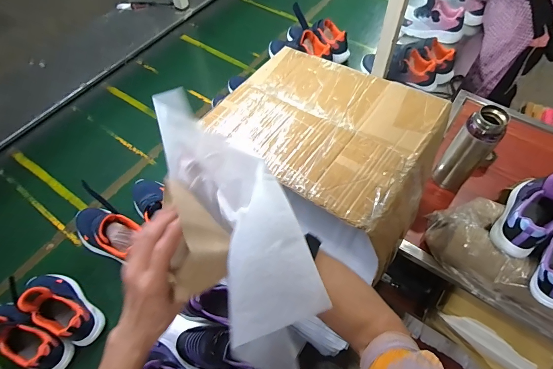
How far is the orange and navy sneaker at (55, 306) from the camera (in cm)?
64.6
